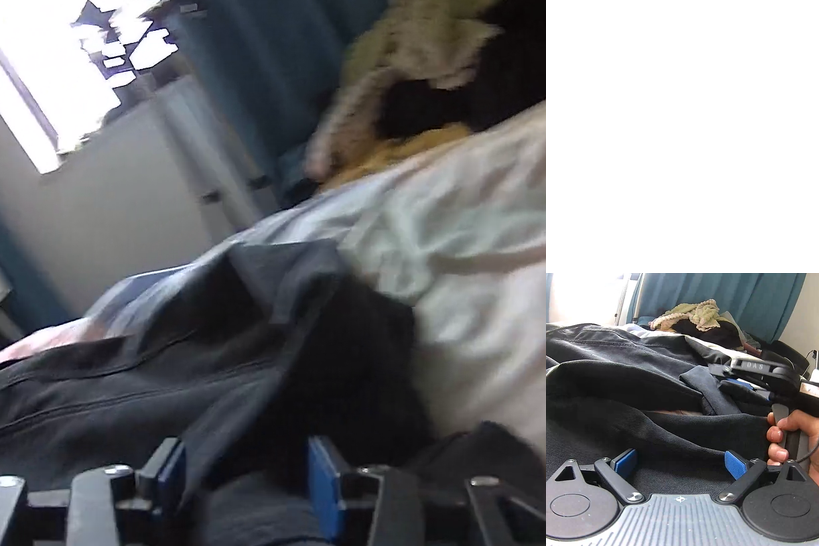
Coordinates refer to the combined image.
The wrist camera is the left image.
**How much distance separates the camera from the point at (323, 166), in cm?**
106.3 centimetres, roughly.

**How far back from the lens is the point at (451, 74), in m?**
Somewhere near 0.864 metres.

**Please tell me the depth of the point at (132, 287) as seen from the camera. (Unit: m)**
It's 0.440 metres away.

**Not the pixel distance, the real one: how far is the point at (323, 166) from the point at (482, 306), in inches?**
Approximately 34.6 inches.

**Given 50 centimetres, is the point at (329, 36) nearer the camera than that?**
no

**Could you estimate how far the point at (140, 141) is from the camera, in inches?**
It's roughly 59.9 inches from the lens.

